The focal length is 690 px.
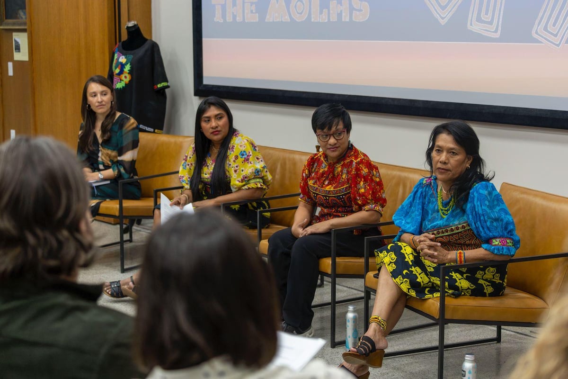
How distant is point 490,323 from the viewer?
9.88 feet

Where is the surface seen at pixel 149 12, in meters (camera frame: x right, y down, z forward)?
(-1.24, -1.64, 6.41)

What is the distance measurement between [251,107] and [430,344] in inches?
101

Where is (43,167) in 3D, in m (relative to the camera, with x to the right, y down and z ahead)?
(-0.43, -0.04, 1.25)

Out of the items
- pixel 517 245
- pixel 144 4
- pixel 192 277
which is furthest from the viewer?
pixel 144 4

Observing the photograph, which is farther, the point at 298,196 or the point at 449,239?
the point at 298,196

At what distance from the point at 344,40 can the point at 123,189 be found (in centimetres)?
192

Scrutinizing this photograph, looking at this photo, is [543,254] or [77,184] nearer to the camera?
[77,184]

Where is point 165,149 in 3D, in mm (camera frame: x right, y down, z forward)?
(-897, -299, 5250)

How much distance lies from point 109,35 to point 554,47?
394cm

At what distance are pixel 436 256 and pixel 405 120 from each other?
4.93ft

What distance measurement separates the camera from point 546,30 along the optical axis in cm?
367

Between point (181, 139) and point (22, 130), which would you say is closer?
point (181, 139)

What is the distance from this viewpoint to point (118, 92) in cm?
600

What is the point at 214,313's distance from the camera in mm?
1043

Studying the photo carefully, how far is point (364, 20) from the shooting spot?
4.61 metres

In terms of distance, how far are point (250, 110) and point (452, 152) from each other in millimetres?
2608

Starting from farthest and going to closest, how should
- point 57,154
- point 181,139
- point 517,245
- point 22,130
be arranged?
point 22,130, point 181,139, point 517,245, point 57,154

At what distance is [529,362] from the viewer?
103cm

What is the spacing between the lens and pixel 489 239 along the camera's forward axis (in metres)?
3.11

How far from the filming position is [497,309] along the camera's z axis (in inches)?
118

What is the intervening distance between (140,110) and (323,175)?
2.58 meters

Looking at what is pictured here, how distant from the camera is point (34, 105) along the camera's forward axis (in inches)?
273
